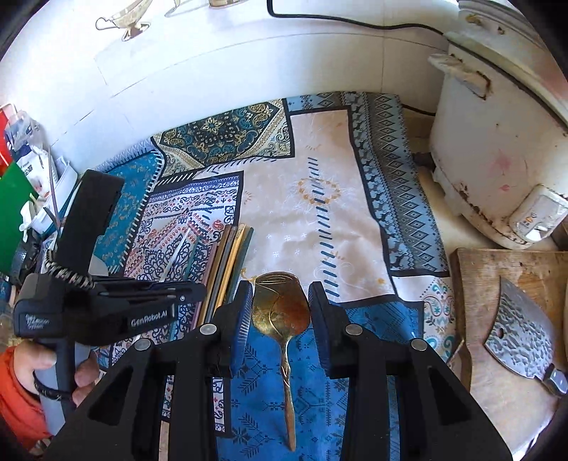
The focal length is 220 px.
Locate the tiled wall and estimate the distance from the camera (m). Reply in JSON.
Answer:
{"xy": [213, 71], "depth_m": 0.243}

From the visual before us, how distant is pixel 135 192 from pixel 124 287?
253mm

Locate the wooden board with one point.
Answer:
(497, 284)

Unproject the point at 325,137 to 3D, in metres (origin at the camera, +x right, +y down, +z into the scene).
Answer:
(0.073, -0.147, 0.304)

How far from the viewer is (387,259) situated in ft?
0.673

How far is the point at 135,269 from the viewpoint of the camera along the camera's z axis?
0.253 meters

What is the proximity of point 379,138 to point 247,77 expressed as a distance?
20.6cm

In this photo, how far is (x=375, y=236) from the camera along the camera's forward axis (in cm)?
21.6

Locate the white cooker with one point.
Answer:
(497, 149)

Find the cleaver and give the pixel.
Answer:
(522, 330)

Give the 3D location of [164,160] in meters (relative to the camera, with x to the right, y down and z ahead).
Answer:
(-0.218, -0.143, 0.363)

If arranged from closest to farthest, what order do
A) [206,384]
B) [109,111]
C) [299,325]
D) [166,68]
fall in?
[206,384] → [299,325] → [166,68] → [109,111]

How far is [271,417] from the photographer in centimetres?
14.7

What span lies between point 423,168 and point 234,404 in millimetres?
374

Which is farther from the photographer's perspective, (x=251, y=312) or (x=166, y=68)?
(x=166, y=68)

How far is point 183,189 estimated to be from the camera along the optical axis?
308 mm

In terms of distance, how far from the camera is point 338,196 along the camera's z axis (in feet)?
0.835

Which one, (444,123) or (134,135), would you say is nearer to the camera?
(444,123)

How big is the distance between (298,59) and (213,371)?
33.7 cm

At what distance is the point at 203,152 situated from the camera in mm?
350

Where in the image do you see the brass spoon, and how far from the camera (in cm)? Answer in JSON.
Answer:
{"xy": [280, 312], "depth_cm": 11.2}

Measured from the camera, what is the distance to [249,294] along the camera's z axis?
0.110 m
